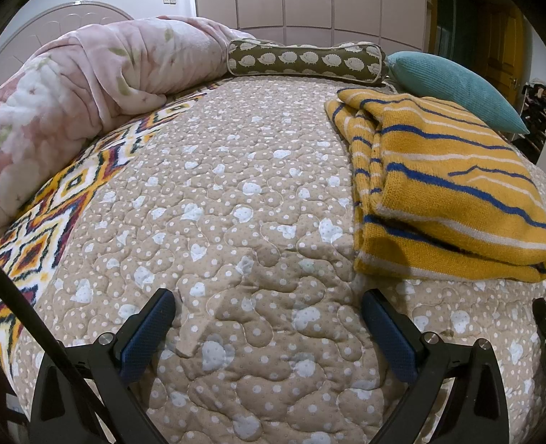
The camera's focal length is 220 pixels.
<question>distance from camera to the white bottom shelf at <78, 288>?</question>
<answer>No white bottom shelf visible.</answer>
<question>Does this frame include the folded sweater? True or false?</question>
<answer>True.</answer>
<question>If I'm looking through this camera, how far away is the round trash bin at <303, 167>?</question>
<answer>Round trash bin not visible.</answer>
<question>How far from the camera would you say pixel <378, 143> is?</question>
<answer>14.7 cm.</answer>
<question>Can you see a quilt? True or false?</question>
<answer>True.</answer>
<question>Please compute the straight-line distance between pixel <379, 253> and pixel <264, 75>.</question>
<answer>55.1 cm.</answer>
